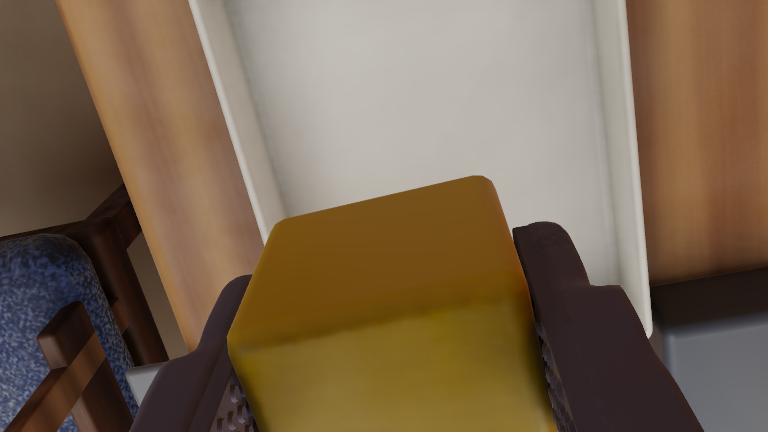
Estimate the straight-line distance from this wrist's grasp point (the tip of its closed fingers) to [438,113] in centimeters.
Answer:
22.4

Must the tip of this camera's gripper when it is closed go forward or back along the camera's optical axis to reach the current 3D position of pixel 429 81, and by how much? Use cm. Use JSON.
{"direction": "forward", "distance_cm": 20.6}

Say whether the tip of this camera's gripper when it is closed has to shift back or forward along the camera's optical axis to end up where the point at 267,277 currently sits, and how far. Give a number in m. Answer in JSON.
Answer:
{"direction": "back", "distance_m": 0.023}

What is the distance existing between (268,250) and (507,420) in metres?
0.06

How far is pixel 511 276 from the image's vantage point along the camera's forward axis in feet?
0.36

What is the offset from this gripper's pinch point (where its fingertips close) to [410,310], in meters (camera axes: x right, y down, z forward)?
(0.001, -0.001, -0.042)

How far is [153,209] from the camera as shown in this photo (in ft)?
1.29

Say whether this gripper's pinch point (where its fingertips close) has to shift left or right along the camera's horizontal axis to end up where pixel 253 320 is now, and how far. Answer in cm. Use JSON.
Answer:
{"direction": "left", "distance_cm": 2.4}

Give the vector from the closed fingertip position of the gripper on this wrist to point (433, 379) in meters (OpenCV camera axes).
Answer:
(0.005, 0.011, -0.037)

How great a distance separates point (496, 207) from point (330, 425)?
50mm

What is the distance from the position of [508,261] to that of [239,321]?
0.04 m

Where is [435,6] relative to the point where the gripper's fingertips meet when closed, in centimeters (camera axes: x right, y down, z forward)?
(2.2, -11.7, 19.2)

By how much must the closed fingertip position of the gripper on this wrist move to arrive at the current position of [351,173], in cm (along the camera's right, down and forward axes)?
(-2.0, -3.8, 22.6)

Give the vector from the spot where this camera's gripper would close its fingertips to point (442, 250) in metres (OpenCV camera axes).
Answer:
(0.007, -0.010, -0.031)

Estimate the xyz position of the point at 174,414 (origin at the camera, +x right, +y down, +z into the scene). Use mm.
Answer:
(-32, 30, 109)

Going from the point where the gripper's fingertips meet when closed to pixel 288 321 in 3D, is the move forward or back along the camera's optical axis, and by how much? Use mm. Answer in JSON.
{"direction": "back", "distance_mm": 39}

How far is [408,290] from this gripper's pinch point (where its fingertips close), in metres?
0.04

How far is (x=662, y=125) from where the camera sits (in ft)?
1.21

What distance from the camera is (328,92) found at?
1.185 feet

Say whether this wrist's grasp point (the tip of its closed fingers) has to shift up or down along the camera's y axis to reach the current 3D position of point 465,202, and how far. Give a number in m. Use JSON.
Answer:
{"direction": "up", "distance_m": 0.018}
